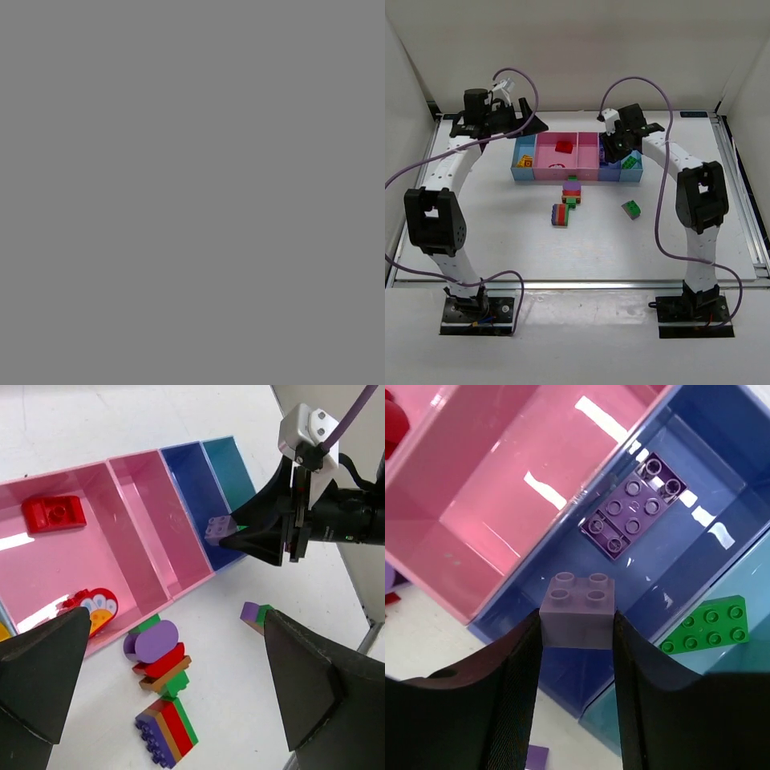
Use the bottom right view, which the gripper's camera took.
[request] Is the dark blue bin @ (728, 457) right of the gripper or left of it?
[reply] Right.
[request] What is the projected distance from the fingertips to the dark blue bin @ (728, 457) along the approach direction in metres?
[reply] Approximately 0.100 m.
